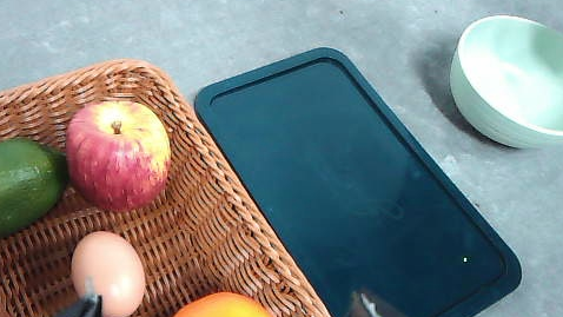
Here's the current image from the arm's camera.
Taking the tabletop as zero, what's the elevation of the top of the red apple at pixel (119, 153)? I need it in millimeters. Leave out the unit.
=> 83
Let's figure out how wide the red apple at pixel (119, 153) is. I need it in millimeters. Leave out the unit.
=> 67
